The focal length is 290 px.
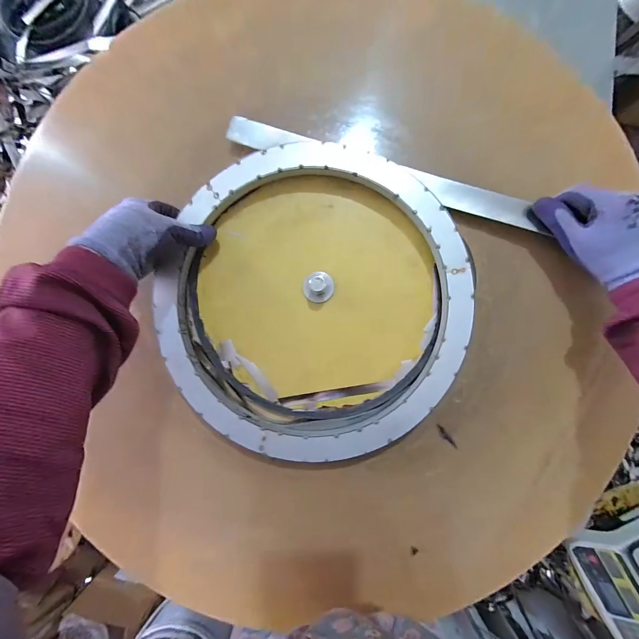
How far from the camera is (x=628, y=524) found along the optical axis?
0.633 m

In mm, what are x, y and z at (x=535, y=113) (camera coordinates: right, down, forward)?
(262, -250, 358)

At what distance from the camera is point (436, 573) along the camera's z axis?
35.5 cm

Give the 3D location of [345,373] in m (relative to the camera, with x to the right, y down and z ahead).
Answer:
(0.032, 0.066, 0.359)

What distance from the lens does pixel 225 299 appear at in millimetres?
363

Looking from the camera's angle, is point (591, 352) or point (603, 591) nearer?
point (591, 352)

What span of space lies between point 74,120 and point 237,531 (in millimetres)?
576

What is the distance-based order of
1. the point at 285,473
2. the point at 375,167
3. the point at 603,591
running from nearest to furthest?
the point at 375,167 → the point at 285,473 → the point at 603,591

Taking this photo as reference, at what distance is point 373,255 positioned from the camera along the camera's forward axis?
0.359 m

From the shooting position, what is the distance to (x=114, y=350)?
0.252m

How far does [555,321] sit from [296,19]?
1.599 feet

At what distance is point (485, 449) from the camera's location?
358mm

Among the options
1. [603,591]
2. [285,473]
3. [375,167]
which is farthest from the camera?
[603,591]

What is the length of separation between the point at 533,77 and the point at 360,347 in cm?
37.5

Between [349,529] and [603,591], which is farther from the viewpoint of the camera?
[603,591]

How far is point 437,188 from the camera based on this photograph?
0.348 m

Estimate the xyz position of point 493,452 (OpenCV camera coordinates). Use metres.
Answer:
(0.212, 0.161, 0.357)

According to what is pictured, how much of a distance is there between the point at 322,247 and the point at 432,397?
0.708ft

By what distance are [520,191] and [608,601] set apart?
917mm

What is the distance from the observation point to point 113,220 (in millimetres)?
262

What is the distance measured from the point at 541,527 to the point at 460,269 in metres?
0.325

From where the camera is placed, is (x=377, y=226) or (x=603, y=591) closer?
(x=377, y=226)

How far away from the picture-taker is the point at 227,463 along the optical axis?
0.388 m
